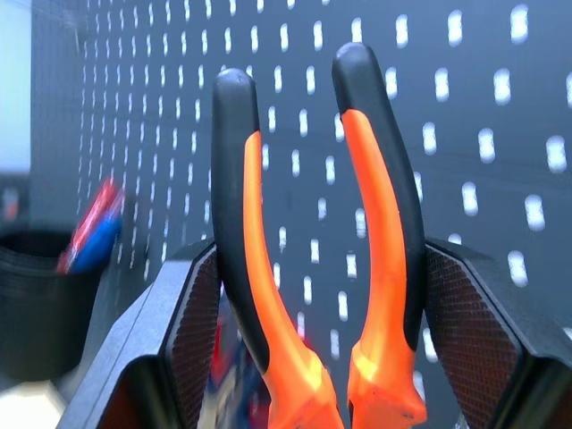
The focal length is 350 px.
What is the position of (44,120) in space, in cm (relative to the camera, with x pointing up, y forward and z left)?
(11.7, 42.8, 29.6)

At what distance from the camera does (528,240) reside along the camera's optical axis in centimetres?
14.4

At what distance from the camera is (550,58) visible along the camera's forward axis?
0.454 feet

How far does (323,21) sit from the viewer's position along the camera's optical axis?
0.190 m

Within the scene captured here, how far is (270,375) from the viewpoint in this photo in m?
0.083

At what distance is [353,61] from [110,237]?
9.69 inches

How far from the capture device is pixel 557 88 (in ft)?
0.450

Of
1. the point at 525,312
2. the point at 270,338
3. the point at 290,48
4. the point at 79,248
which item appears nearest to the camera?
the point at 525,312

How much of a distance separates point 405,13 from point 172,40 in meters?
0.180

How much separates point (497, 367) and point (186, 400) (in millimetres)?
58

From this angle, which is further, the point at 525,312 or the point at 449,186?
the point at 449,186

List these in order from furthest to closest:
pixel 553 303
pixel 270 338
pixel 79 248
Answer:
pixel 79 248, pixel 553 303, pixel 270 338

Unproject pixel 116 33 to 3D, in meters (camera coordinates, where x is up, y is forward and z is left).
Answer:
(0.163, 0.312, 0.151)

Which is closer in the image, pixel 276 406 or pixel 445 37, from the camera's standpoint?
pixel 276 406

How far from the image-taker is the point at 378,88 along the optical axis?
9.1 cm

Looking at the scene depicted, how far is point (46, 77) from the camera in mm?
416

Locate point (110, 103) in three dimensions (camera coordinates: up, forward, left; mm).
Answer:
(105, 329, 164)

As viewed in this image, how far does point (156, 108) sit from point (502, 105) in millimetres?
243

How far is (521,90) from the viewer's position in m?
0.144

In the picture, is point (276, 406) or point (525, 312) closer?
point (525, 312)

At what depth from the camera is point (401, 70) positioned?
169mm

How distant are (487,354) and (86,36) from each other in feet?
1.377

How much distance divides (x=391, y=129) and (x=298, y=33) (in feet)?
0.458
